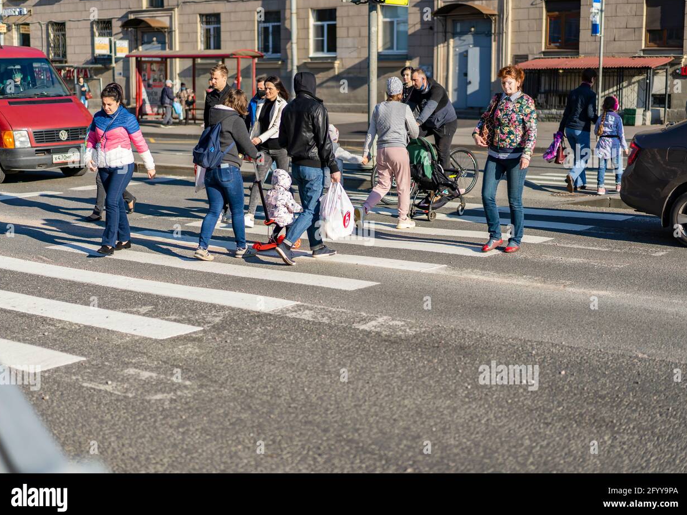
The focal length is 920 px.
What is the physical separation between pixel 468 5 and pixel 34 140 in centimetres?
2053

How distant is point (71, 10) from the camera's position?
45.2 meters

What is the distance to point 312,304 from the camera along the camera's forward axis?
7317 mm

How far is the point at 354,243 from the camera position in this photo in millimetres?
10367

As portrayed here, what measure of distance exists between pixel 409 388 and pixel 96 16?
42536 millimetres

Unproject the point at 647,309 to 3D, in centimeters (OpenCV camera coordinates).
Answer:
(236, 41, 712)

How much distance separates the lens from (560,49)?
3171 cm

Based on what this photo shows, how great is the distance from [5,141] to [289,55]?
23.6 m

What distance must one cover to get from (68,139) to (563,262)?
10.1 m

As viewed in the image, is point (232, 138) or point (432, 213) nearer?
point (232, 138)

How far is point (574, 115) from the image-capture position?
46.7 ft

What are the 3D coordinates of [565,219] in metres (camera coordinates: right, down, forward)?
(2.91, -0.50, 12.06)

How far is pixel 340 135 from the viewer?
88.1 feet

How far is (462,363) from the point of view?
5.73m

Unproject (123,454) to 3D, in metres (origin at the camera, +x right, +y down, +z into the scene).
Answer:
(-1.04, 0.93, 4.33)

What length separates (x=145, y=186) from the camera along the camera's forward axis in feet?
51.6

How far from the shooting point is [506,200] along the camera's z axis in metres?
13.9

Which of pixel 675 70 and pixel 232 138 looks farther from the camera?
pixel 675 70

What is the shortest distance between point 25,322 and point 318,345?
2.28 meters

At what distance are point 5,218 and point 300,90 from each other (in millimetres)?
5266

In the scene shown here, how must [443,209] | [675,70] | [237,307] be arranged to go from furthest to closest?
[675,70] → [443,209] → [237,307]
